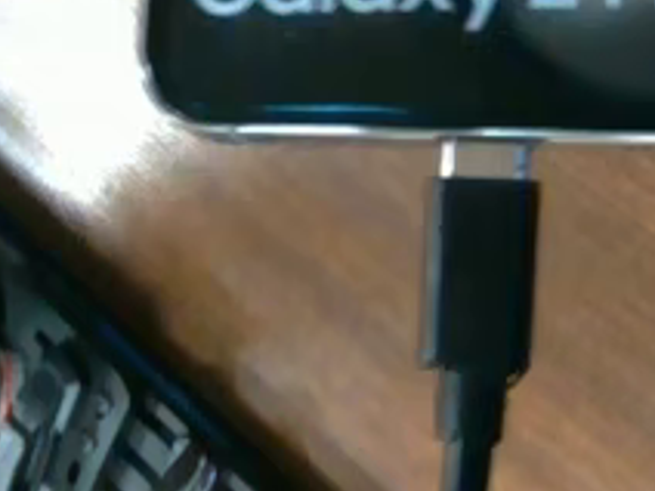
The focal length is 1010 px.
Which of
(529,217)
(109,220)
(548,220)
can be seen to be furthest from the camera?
(109,220)

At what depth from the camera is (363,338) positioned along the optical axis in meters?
0.344

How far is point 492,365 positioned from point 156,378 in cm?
30.9

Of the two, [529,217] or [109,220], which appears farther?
[109,220]

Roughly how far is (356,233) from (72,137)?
0.139 meters

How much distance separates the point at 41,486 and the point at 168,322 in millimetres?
84

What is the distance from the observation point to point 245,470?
368 mm

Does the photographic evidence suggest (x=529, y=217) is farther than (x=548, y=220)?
No

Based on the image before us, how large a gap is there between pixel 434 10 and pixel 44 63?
346 millimetres

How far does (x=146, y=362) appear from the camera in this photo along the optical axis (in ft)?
1.288

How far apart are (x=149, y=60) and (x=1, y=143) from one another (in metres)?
0.356

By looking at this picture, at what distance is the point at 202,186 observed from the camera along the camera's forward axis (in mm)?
374

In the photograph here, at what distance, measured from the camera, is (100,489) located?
39.8 centimetres

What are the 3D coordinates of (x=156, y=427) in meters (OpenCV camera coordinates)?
(-0.066, 0.070, 0.386)

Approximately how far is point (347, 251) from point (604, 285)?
89 millimetres

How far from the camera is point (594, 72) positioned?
88 millimetres

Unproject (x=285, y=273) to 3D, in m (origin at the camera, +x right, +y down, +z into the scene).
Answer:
(-0.015, 0.010, 0.358)

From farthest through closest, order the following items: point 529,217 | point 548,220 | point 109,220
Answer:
point 109,220
point 548,220
point 529,217

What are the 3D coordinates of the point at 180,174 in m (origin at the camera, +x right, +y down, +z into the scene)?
(-0.055, -0.026, 0.379)

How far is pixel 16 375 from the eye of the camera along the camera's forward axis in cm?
40.1

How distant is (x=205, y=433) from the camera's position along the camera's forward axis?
1.232ft

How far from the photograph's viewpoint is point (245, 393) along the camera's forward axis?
0.377 meters
